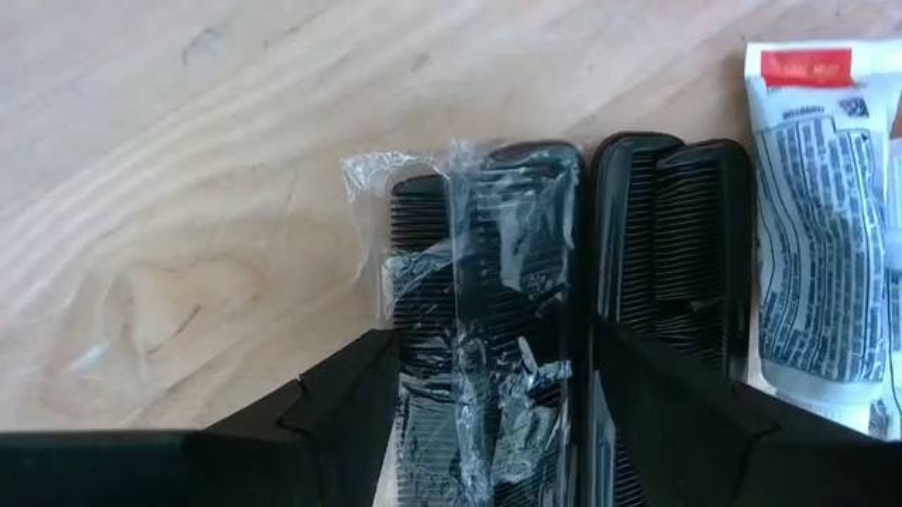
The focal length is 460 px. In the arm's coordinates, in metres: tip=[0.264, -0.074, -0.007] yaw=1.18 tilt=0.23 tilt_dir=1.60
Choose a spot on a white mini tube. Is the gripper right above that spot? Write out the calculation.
White mini tube: at (820, 241)
Spot straight below the gripper: (496, 337)
Offset right in the image ≈ 0.065 m
Offset up in the image ≈ 0.025 m
Image right, in the arm's axes = (cos(yaw), sin(yaw)) = (cos(1.18), sin(1.18)) = (0.381, 0.925)
Image up, in the arm's axes = (-sin(yaw), cos(yaw)) = (-0.925, 0.381)
Move = offset right × image right + offset up × image up = 0.065 × (0.381, 0.925) + 0.025 × (-0.925, 0.381) = (0.002, 0.070) m
Goal = tip + move = (0.264, -0.074) + (0.002, 0.070) = (0.266, -0.004) m
Distance to move = √(0.002² + 0.070²) = 0.070 m
Lined up (within 0.02 m)? 0.070 ≥ 0.02, so no
